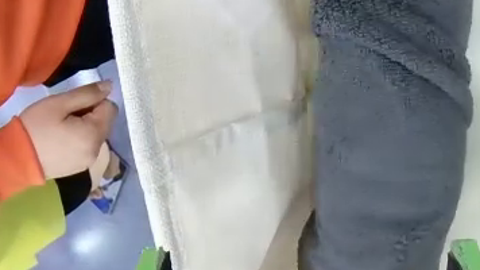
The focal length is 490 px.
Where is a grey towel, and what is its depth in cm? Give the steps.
Location: (393, 127)
Opposite edges: (314, 119), (468, 127)
Span in the image = √((468 - 314)² + (127 - 119)²) = 154 px
Real span ≈ 7.0 cm
Distance = focal length × real span / span in the image = 490 × 7.0 / 154 = 22.3 cm
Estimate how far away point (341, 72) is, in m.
0.207
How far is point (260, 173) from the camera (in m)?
0.261
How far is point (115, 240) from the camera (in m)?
1.719
